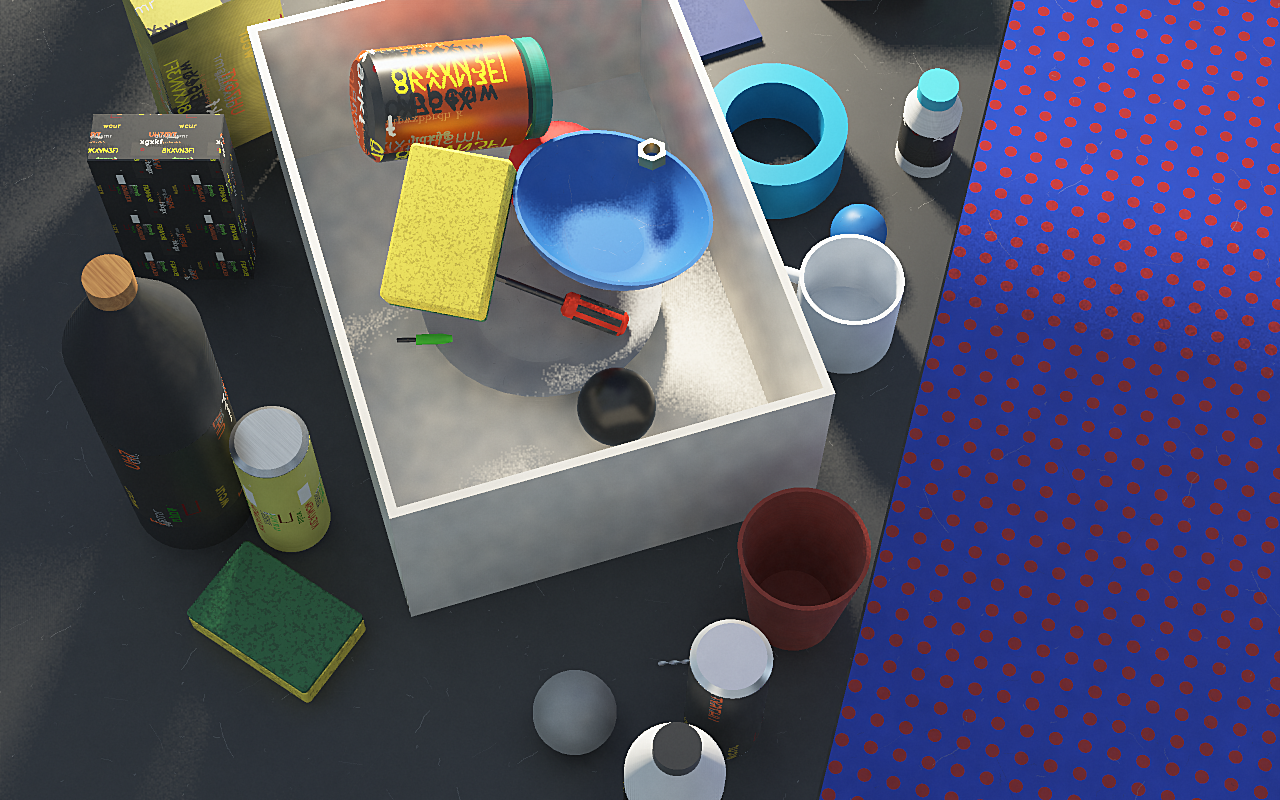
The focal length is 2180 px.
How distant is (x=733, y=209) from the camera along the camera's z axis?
1540 millimetres

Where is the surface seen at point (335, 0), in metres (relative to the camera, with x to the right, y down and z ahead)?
(-0.247, -0.325, 1.769)

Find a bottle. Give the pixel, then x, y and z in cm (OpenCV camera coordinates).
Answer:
(156,404), at (-30.0, 0.3, 135.2)

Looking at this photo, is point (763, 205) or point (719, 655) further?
point (763, 205)

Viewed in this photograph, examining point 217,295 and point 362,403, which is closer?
point 362,403

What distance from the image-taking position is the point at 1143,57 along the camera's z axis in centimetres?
275.4

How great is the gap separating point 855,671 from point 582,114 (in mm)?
886

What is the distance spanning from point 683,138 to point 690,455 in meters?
0.313

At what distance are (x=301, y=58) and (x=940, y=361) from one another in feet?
3.785

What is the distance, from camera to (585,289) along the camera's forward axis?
164.1 cm

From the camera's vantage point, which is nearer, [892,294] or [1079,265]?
[892,294]

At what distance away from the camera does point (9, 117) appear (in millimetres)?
1713

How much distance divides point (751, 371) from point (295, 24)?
41.6 centimetres

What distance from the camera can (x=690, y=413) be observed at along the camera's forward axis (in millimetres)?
1599

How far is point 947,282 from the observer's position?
260.1 cm

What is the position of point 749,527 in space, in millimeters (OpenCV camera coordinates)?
(73, 85, 1452)

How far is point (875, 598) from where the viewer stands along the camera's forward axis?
2.416 m

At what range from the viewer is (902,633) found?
2.398 m

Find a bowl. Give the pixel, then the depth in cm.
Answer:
(611, 211), 157.7 cm
